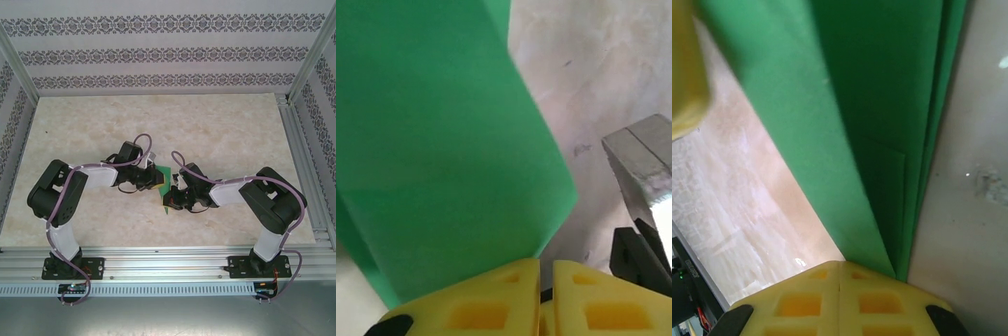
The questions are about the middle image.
Please give the three-axis offset from the jaws to the paper at (x=407, y=97). Measure in m. No need to be exact. Use signs: + is right and down and forward.
-0.03, -0.04, 0.02

